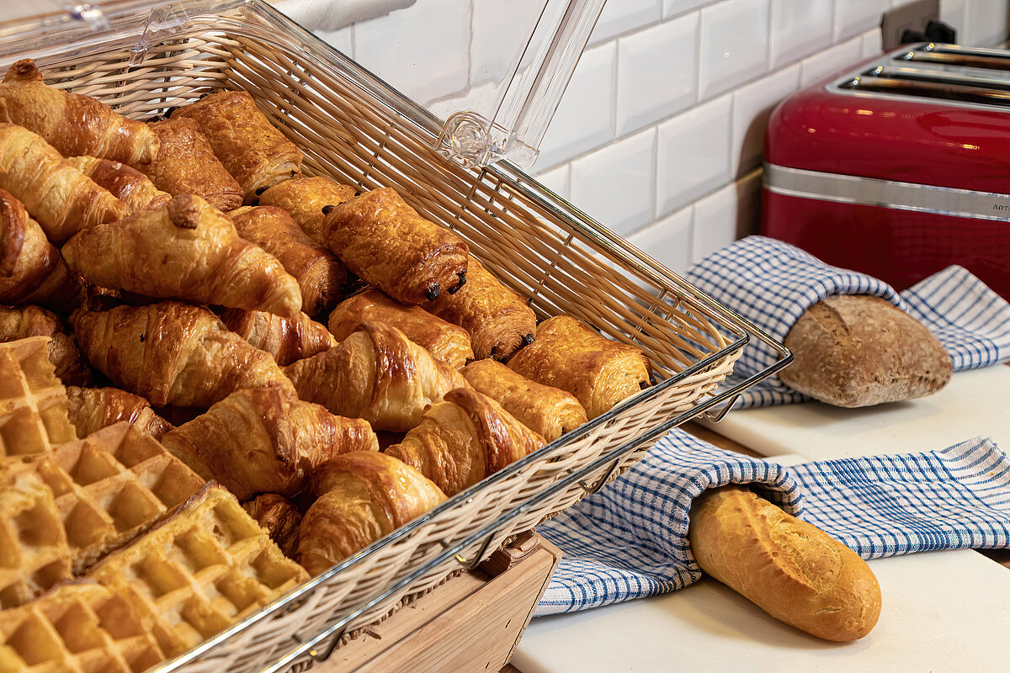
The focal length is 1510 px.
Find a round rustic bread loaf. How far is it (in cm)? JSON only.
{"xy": [863, 353], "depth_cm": 130.2}
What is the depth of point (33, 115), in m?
0.877
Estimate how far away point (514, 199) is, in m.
0.993
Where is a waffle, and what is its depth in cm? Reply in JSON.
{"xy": [200, 569], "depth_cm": 71.2}
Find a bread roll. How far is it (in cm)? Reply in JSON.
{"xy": [784, 564], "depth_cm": 104.1}
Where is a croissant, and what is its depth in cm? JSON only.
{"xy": [183, 258], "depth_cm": 79.1}
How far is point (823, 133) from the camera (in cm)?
154.1
